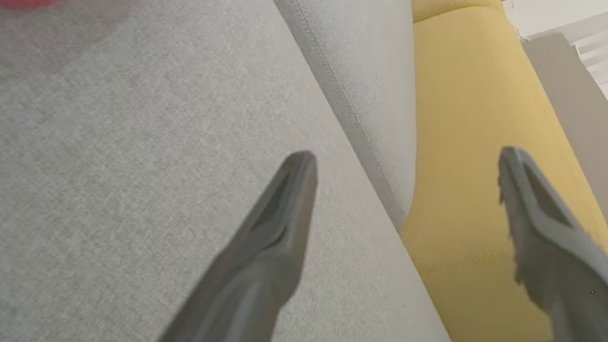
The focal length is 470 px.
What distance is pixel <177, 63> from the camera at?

26.8 cm.

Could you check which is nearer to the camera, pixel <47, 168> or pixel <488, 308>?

Should be pixel <47, 168>.

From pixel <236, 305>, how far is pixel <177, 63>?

roughly 21.7 cm

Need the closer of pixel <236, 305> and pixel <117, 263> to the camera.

It's pixel <236, 305>.

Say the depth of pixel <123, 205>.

Close to 21.7 cm.

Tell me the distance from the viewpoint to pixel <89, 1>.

Pixel <89, 1> sits about 22.5 cm away.

